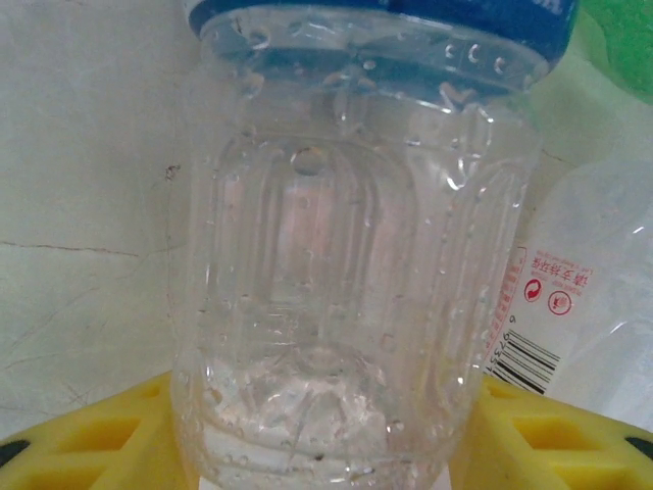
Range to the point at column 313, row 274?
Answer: I'd say 7.5 cm.
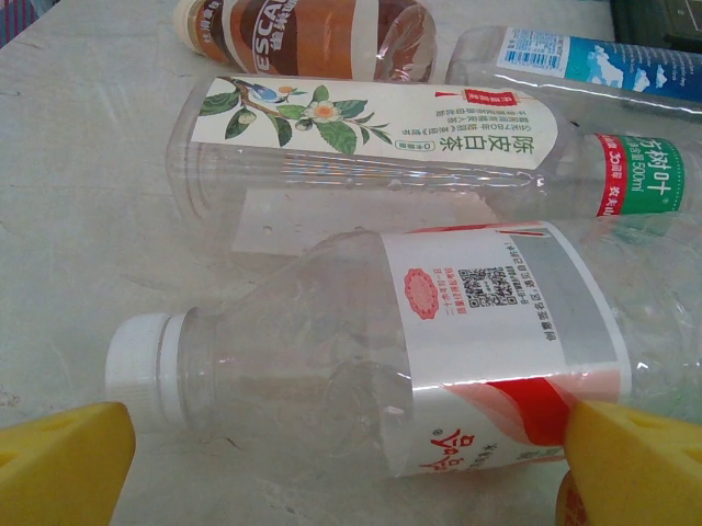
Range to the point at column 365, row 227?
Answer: I'd say 15.1 cm.
